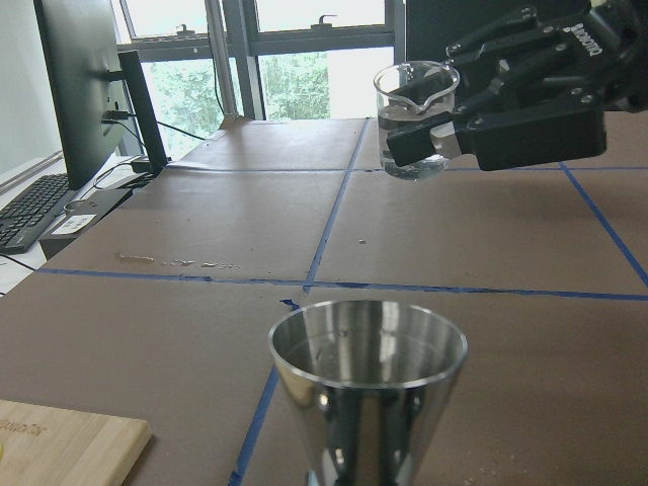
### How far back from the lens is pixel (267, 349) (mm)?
491 millimetres, roughly.

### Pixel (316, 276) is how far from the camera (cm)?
It's roughly 60.7 centimetres from the lens.

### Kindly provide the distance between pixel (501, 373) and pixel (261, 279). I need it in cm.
Approximately 30.9 centimetres.

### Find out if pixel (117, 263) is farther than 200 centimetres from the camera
No.

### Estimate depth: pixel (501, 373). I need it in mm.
That's 439 millimetres.

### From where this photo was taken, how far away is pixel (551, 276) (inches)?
Depth: 22.4 inches.

